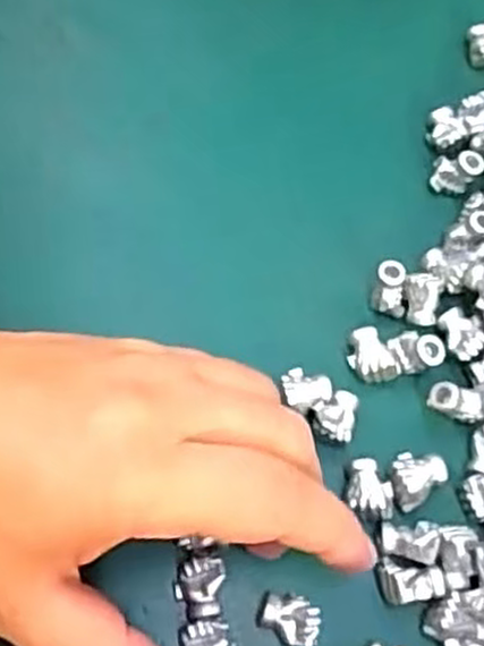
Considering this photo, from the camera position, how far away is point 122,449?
203 millimetres

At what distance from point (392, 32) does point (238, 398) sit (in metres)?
0.190

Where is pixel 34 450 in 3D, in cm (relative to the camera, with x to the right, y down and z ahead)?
(-5.0, 3.1, 20.3)

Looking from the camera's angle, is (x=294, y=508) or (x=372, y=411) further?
(x=372, y=411)

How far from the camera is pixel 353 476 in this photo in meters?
0.266

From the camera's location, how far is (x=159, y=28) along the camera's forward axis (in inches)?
12.78

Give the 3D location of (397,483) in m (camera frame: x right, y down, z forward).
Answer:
(0.047, 0.049, 0.264)

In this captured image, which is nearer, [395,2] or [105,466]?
[105,466]

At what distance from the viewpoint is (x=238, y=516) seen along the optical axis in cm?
20.8

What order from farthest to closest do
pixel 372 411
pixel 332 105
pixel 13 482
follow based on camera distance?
pixel 332 105 > pixel 372 411 > pixel 13 482

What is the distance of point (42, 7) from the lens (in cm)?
32.9

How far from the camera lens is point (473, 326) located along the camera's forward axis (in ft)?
0.941

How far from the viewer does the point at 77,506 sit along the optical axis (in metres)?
0.201

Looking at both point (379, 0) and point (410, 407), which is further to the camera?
point (379, 0)

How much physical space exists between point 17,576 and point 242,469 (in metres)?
0.060

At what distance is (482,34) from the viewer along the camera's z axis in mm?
333

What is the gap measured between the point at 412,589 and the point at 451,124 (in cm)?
16.8

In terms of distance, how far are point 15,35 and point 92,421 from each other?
18.9cm

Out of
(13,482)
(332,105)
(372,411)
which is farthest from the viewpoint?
(332,105)

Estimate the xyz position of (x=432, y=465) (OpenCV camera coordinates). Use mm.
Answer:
(59, 44, 270)

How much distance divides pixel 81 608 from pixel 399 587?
9.4 cm

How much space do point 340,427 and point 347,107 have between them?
12.8 centimetres

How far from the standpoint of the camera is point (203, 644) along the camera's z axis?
244mm
